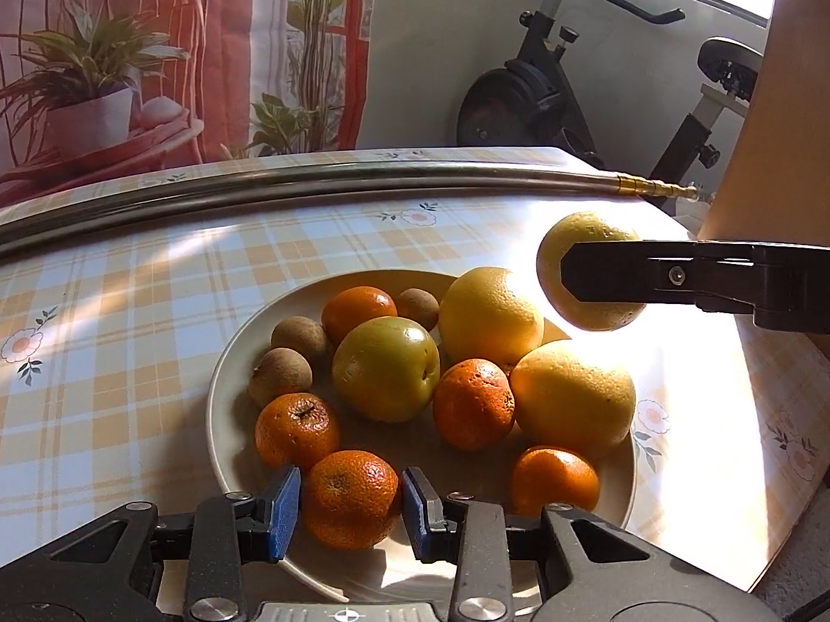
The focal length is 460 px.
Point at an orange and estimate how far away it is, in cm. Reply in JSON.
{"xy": [472, 408], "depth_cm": 17.8}
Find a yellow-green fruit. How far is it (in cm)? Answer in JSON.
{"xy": [574, 397], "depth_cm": 17.1}
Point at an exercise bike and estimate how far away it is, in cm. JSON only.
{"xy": [523, 104], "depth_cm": 106.9}
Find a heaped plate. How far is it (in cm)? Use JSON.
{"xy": [385, 572], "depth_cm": 15.7}
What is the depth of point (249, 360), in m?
0.21
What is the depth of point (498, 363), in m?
0.21
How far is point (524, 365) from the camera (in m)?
0.19
